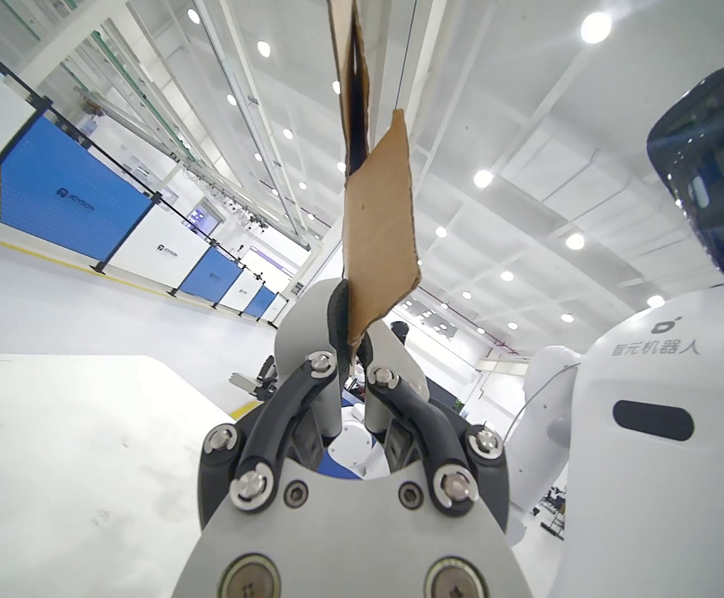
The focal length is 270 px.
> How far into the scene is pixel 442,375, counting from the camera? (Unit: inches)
Approx. 257.7 inches
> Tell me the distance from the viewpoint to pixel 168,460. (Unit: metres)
Approx. 0.427 metres
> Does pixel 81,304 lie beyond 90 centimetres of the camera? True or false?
True
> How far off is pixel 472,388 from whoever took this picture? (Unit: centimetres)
Approx. 646.7 centimetres
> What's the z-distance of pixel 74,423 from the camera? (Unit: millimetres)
Approx. 363 millimetres
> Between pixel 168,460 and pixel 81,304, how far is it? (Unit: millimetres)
Approx. 2595 millimetres
